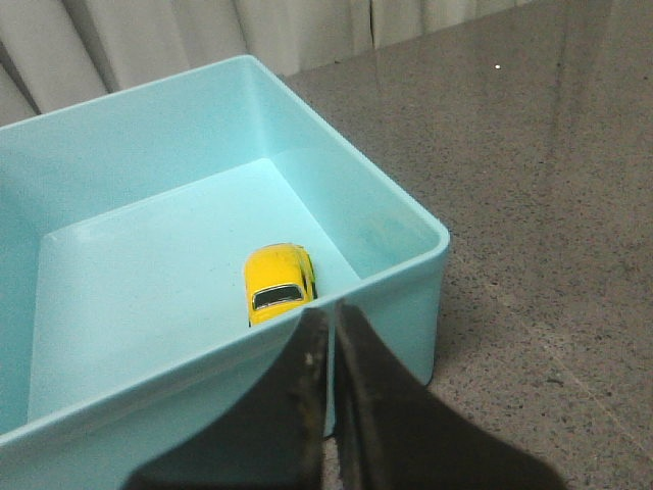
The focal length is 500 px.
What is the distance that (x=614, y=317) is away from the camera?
295 mm

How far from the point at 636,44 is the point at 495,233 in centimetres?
38.7

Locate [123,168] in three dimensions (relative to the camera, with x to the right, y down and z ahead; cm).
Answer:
(-17.5, -4.8, 43.7)

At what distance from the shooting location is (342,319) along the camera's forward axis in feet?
0.34

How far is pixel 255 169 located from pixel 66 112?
0.16 m

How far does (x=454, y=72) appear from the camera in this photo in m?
0.60

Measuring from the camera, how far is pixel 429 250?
0.23 m

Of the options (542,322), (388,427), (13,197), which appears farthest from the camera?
(13,197)

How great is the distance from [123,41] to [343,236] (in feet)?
1.31

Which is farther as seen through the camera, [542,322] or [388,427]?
[542,322]

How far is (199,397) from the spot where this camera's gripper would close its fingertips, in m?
0.11

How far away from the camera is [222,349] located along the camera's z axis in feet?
0.62

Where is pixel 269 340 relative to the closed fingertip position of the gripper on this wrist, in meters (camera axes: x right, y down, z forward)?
(-0.022, 0.013, 0.083)

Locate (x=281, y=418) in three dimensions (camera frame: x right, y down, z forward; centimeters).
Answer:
(-0.6, 2.6, 6.7)

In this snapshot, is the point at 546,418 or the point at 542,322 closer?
the point at 546,418

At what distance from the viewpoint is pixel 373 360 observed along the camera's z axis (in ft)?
0.28

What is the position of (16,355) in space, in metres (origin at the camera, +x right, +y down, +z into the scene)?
(-0.194, 0.082, 0.317)

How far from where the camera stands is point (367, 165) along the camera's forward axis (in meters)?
0.27

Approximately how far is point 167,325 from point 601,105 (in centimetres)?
43.9

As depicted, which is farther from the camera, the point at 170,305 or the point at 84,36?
the point at 84,36

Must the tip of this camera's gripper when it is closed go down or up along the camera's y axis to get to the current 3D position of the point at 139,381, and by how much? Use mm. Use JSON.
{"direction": "down", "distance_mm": 23}

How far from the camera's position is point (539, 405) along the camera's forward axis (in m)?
0.26

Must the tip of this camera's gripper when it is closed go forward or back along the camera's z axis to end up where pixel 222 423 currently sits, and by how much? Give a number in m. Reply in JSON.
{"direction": "back", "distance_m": 0.051}

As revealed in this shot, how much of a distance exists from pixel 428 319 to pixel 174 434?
121mm

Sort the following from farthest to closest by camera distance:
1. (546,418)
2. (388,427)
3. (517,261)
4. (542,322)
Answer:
(517,261), (542,322), (546,418), (388,427)

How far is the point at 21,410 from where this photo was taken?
29.8 cm

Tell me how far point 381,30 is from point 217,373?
22.88 inches
